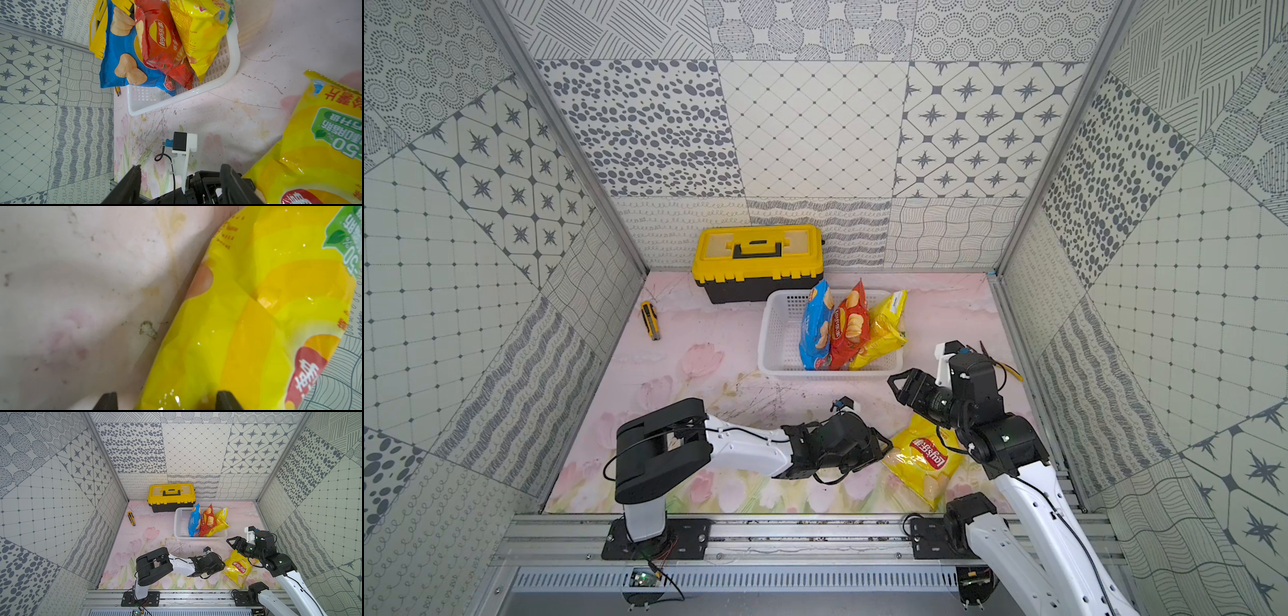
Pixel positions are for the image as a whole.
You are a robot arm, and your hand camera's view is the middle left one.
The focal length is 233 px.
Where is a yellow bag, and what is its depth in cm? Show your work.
Position in the image: (270, 287)
Edges: (193, 278), (335, 350)
Apparent size = sqrt((335 - 193)^2 + (350 - 278)^2) = 159 px
Actual size ≈ 8.6 cm
Depth = focal length * actual size / apparent size = 233 * 8.6 / 159 = 12.6 cm
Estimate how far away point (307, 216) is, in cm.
12.7
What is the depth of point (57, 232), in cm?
7.9
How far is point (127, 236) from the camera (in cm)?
10.3
